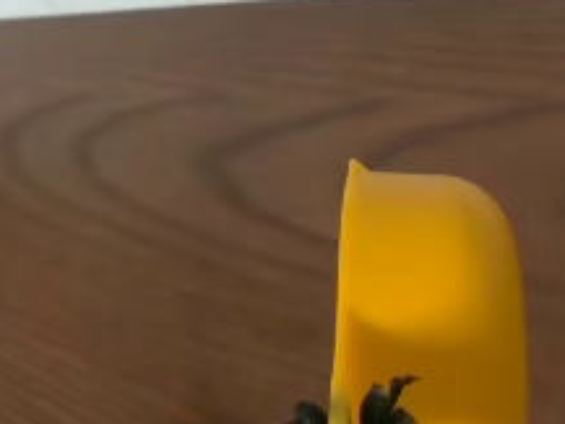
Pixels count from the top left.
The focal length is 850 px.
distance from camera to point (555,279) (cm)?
28.7 centimetres, roughly.
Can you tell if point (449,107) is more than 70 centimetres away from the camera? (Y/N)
N
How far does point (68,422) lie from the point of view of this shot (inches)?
About 15.2 inches.
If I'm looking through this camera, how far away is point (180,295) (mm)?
Estimated at 387 millimetres.
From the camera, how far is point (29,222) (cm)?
Estimated at 48.6 centimetres.
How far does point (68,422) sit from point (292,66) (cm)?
Looks like 20.0 centimetres.
